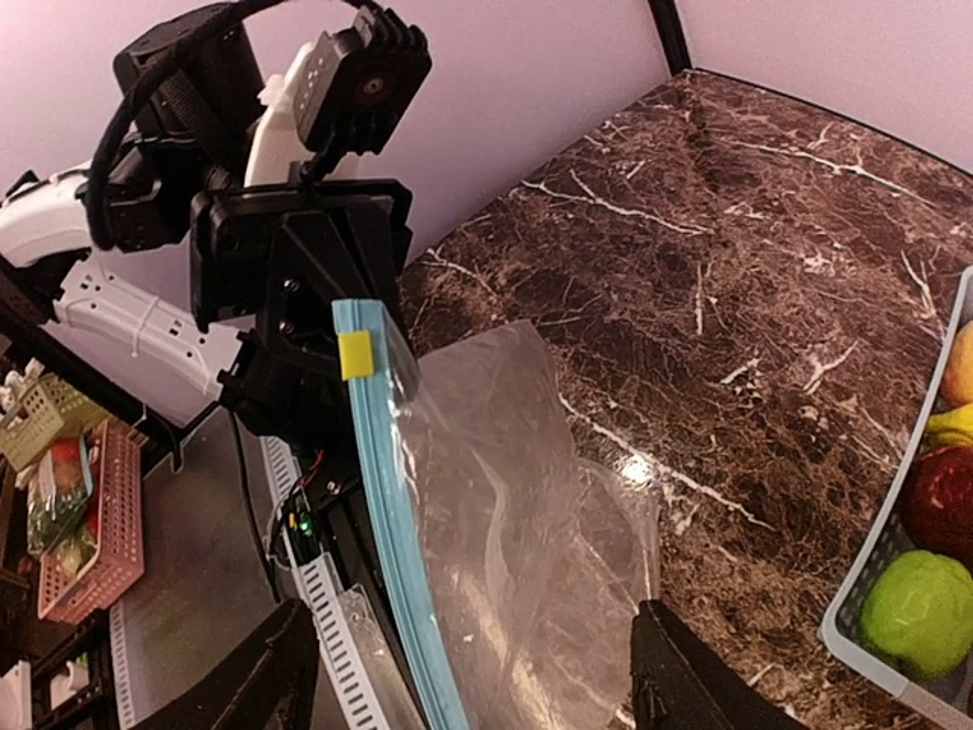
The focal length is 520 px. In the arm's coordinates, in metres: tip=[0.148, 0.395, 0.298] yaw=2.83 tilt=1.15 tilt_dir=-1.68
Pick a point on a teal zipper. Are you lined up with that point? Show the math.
Teal zipper: pixel (386, 490)
Where the gripper would land, going straight down: (649, 676)
Offset right in the image ≈ -0.043 m
Offset up in the image ≈ 0.050 m
Image right, in the arm's axes = (cos(yaw), sin(yaw)) = (cos(2.83), sin(2.83)) = (-0.952, 0.307)
Image up, in the arm's axes = (-sin(yaw), cos(yaw)) = (-0.307, -0.952)
Move = offset right · image right + offset up · image up = -0.043 · (-0.952, 0.307) + 0.050 · (-0.307, -0.952) = (0.026, -0.061) m
Goal = tip + move = (0.148, 0.395) + (0.026, -0.061) = (0.174, 0.334) m
Length of the move = √(0.026² + (-0.061)²) = 0.066 m
Lined up (within 0.02 m)? 0.066 ≥ 0.02, so no
